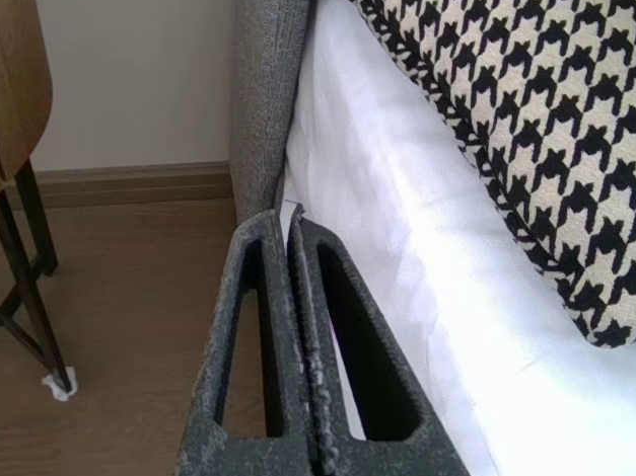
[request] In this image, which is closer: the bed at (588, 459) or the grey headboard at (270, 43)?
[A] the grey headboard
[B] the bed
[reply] B
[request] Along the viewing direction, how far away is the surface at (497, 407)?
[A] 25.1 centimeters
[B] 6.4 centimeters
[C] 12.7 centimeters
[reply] A
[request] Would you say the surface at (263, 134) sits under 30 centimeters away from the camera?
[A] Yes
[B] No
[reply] B
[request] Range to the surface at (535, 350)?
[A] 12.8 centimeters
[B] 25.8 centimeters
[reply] B
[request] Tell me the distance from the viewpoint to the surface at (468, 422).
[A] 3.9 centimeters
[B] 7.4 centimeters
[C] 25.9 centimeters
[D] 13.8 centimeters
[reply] C
